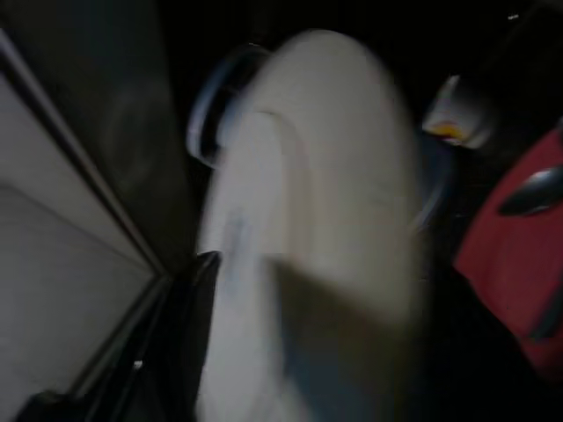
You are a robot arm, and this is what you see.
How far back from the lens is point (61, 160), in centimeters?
About 69.5 cm from the camera.
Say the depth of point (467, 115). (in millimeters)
458 mm from the camera.
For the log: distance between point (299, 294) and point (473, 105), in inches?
Close to 18.7 in.
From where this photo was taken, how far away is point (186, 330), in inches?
Around 3.0 in.
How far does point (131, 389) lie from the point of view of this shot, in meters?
Looks like 0.062 m.
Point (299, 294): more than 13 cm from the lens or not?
no
